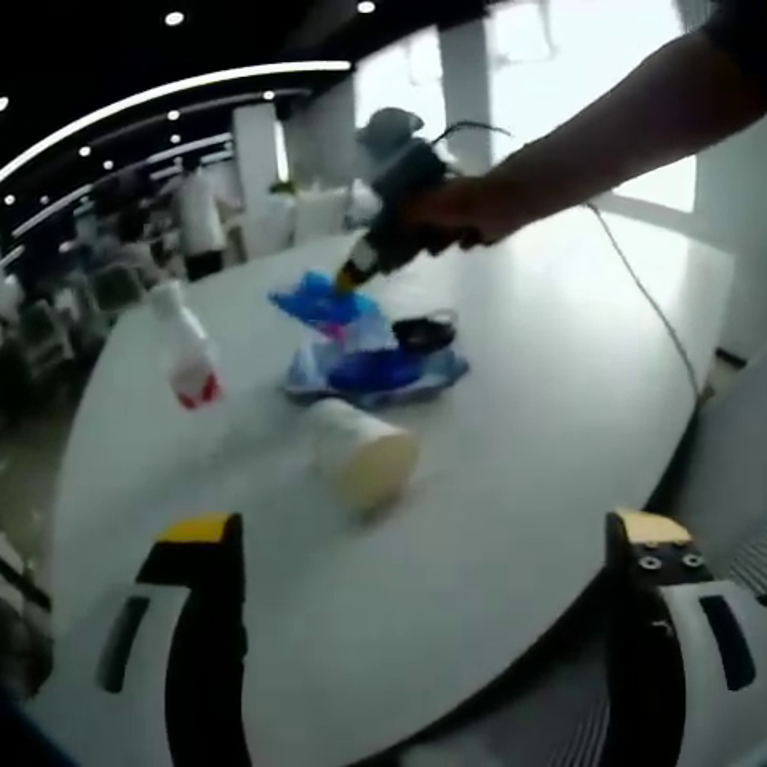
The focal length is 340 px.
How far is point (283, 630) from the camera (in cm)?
16.4
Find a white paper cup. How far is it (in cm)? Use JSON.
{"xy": [365, 456], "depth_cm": 22.5}
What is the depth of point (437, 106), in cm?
260.2
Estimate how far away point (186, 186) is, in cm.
178.9
